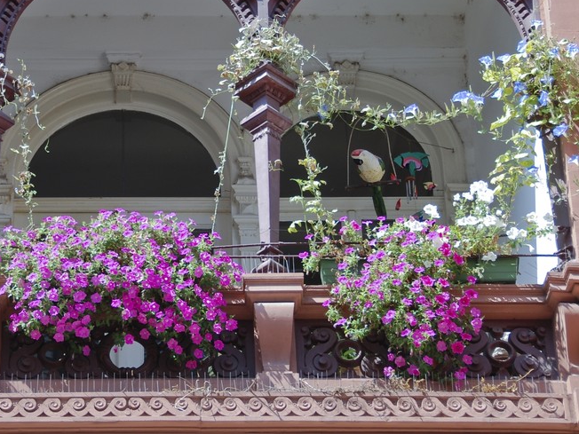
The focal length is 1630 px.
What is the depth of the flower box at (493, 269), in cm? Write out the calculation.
Edges: (468, 266), (518, 266)
True span ≈ 28.4 cm
Span in the image = 518 − 468 = 50 px
Distance = focal length × true span / span in the image = 1630 × 28.4 / 50 = 925.8 cm
